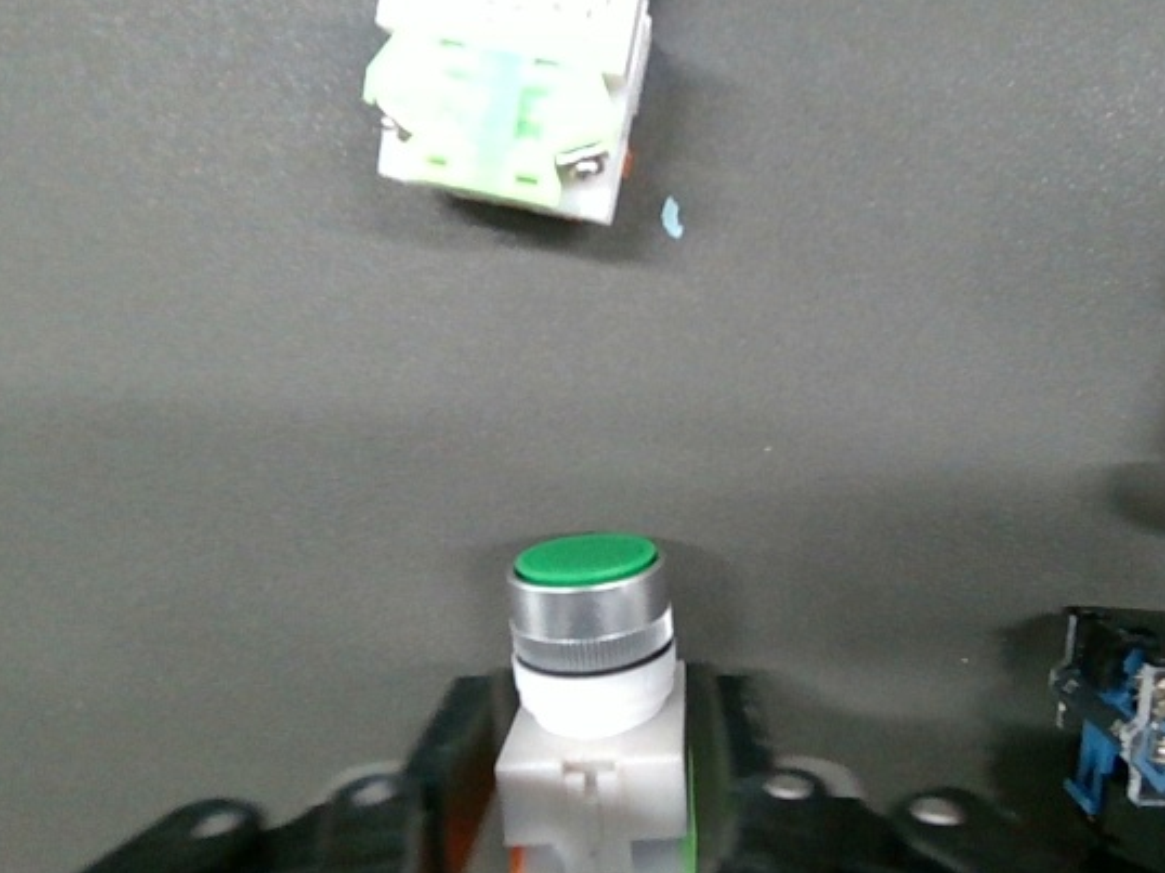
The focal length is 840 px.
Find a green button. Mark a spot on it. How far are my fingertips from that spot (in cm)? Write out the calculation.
Where the fingertips would meet: at (605, 759), depth: about 16.4 cm
Green button: at (577, 562), depth: about 14.1 cm
Forward = object depth - fingertip depth = 14.1 - 16.4 = -2.3 cm
Right of the fingertips: about -0.3 cm
Down from the fingertips: about -4.2 cm
Distance = sqrt(forward^2 + right^2 + down^2) = sqrt((-2.3)^2 + (-0.3)^2 + (-4.2)^2) = 4.8 cm
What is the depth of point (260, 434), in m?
0.160
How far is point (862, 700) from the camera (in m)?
0.165
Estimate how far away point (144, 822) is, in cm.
17.5
